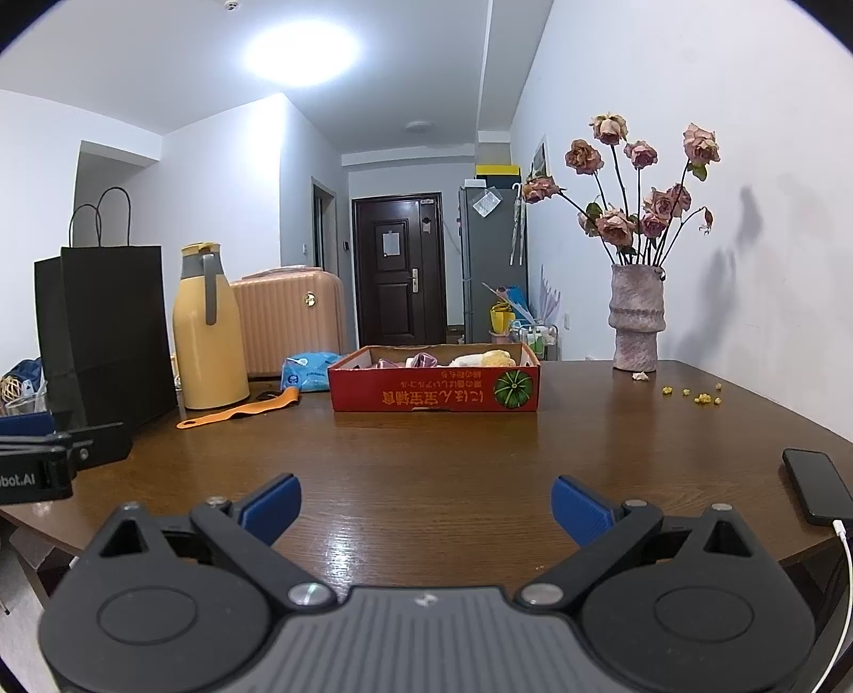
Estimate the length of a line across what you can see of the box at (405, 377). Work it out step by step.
Actual size ≈ 32.0 cm
Edges: (329, 377), (539, 377)
Size in pixels = 539 - 329 = 210 px
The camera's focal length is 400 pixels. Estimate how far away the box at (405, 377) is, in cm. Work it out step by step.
Distance = focal length * actual size / size in pixels = 400 * 32.0 / 210 = 61.0 cm
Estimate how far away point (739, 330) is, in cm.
64.8
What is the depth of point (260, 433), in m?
0.54
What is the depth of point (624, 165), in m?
1.12
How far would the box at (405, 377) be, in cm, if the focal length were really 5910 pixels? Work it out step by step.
Distance = focal length * actual size / size in pixels = 5910 * 32.0 / 210 = 900.6 cm
